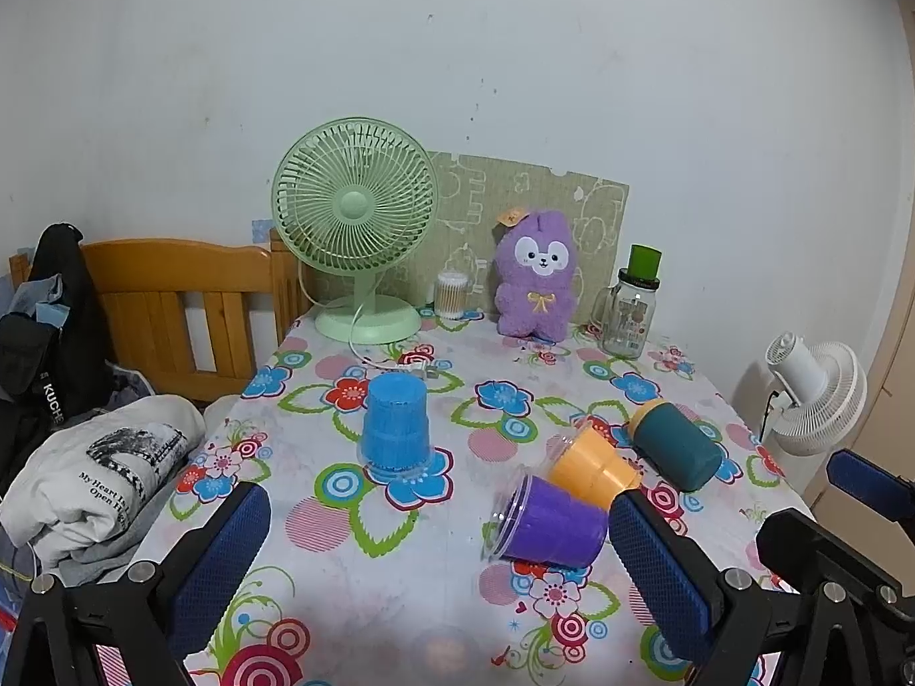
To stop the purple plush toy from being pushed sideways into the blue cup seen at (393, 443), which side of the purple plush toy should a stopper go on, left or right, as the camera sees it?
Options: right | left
left
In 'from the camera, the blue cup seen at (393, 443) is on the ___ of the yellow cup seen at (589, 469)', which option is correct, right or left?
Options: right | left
left
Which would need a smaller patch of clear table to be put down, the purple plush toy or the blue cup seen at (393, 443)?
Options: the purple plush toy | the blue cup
the blue cup
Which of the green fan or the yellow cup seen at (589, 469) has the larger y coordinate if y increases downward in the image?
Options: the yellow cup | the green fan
the yellow cup
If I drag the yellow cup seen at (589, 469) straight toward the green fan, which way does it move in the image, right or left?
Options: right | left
left
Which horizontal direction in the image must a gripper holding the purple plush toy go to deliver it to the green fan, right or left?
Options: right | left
left
